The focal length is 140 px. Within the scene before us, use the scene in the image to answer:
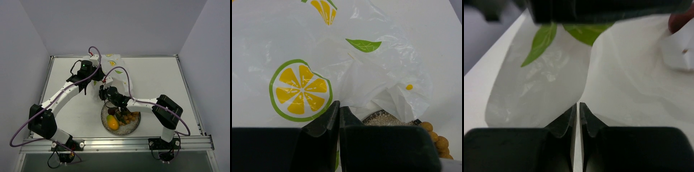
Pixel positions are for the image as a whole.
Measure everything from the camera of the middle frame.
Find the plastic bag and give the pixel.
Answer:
(351, 64)

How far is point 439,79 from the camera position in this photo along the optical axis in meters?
0.464

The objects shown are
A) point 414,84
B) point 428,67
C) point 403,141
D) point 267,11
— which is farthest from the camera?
point 428,67

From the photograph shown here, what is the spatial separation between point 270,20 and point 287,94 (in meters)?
0.189

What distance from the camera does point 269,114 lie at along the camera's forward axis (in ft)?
1.004

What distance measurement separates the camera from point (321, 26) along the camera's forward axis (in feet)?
1.181

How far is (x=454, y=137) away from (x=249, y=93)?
583mm

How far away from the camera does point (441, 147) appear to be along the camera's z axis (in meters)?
0.302

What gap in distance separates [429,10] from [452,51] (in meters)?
0.172

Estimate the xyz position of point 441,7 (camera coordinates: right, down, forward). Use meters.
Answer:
(0.369, -0.311, 0.534)

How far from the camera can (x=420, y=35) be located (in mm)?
477

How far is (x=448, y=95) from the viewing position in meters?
0.462

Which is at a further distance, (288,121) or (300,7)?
(300,7)

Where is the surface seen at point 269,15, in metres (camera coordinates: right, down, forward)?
(-0.190, -0.180, 0.346)

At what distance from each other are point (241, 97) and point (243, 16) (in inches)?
7.62

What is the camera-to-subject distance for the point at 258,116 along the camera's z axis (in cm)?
30.0

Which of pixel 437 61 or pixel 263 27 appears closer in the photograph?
pixel 263 27

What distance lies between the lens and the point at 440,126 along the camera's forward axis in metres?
0.428
